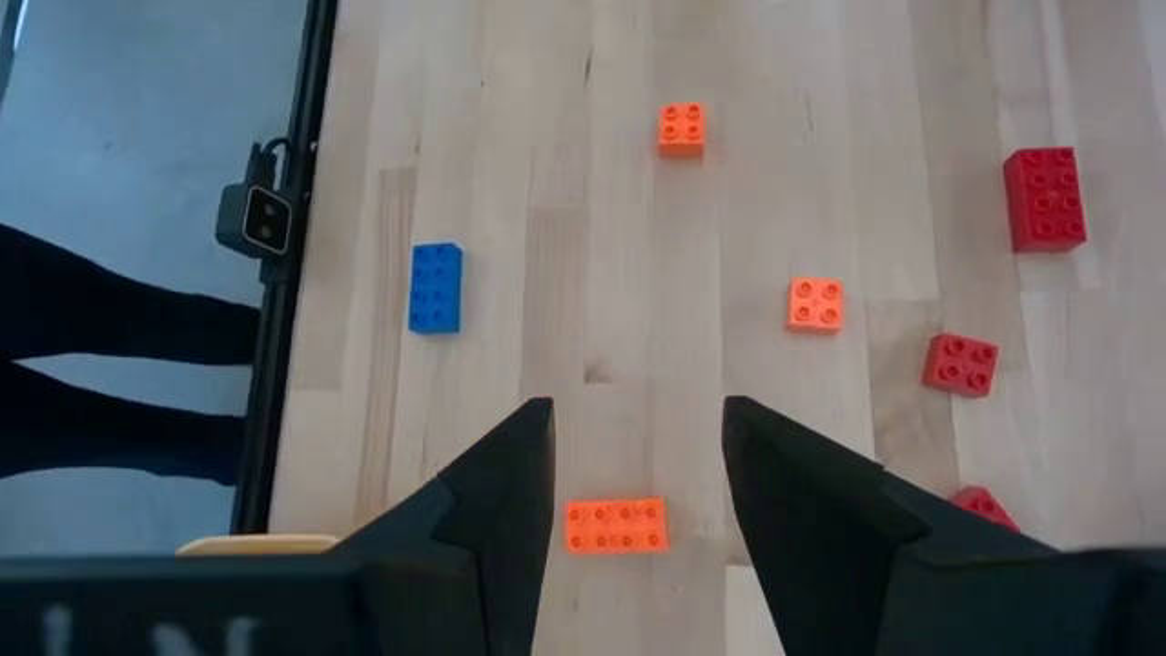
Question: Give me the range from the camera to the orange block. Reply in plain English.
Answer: From the lens, the orange block is about 37.1 centimetres away.

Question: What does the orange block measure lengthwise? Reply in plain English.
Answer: Lengthwise, the orange block comes in at around 6.5 centimetres.

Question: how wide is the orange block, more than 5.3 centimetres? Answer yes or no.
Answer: no

